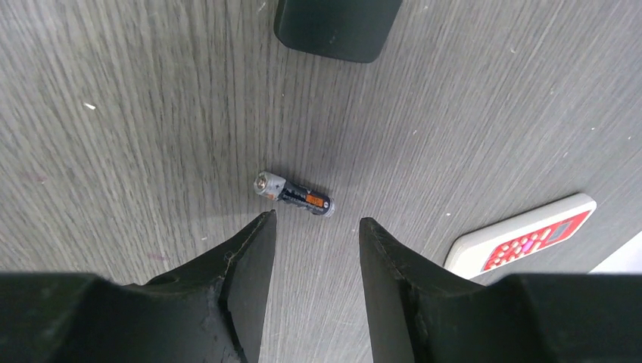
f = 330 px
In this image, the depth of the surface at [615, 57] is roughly 6.7 in.
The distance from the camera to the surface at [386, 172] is 6.6 in.
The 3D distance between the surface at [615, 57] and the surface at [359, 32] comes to 6.2 in.
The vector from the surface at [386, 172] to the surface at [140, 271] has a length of 5.1 in.
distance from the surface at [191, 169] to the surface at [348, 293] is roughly 6.8 in
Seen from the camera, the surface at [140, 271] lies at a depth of 6.1 in.
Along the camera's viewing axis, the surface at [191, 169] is 4.9 in out.
